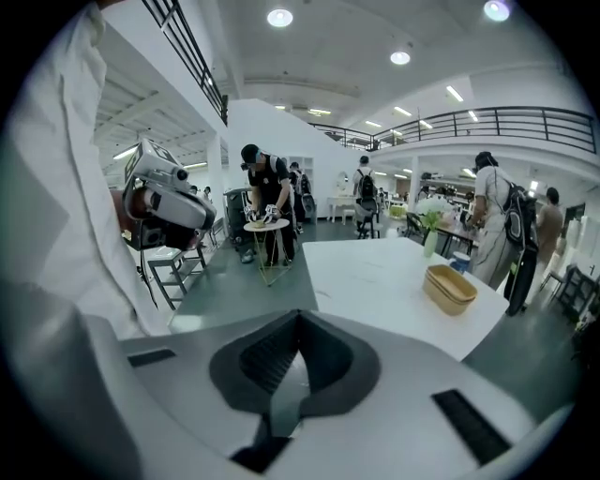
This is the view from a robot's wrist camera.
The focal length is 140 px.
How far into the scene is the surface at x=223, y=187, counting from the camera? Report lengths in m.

2.76 meters.

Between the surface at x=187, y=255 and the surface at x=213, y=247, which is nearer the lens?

The surface at x=187, y=255.

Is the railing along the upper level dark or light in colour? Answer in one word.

Dark

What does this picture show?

A wide-angle view from a gripper-mounted camera of a bright, white indoor workspace with an upper balcony, where several people stand around tables, and a white table nearby holds a tan container and a plant in a vase.

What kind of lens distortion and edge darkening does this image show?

Fisheye distortion with black corners

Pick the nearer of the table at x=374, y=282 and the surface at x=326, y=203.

The table at x=374, y=282.

